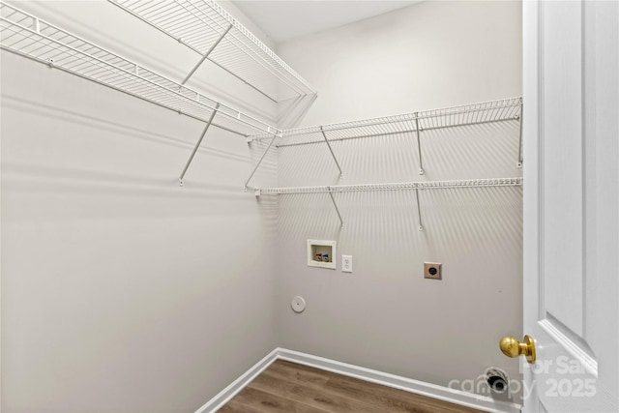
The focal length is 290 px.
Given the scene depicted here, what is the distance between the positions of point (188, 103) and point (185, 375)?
137 centimetres

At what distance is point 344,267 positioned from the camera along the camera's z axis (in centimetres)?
199

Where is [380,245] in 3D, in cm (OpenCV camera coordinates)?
(46, 25, 189)

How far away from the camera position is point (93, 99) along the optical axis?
1.10 meters

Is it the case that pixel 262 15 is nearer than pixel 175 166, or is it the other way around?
pixel 175 166

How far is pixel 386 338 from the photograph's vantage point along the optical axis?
187 cm

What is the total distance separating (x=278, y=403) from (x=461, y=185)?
1.59 meters

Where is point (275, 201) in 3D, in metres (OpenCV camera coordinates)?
(-0.26, -0.04, 2.22)

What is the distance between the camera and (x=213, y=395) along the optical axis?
1634 mm

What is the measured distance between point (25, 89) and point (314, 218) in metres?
1.57

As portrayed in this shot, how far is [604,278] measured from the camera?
0.41 metres

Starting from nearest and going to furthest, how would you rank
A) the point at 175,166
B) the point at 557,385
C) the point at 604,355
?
1. the point at 604,355
2. the point at 557,385
3. the point at 175,166

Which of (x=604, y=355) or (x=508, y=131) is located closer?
(x=604, y=355)

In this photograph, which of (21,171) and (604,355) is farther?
(21,171)

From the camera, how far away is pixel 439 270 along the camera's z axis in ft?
5.66

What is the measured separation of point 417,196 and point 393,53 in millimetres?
935

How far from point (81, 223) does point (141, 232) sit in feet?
0.79

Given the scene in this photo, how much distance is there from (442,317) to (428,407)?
0.49m

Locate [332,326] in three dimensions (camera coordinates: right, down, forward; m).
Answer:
(0.16, 0.84, 2.03)

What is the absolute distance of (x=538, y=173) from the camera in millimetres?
668

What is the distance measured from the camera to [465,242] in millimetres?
1669

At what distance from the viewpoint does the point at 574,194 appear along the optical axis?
0.50 meters

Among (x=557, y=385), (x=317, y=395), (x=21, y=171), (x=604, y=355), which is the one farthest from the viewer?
(x=317, y=395)
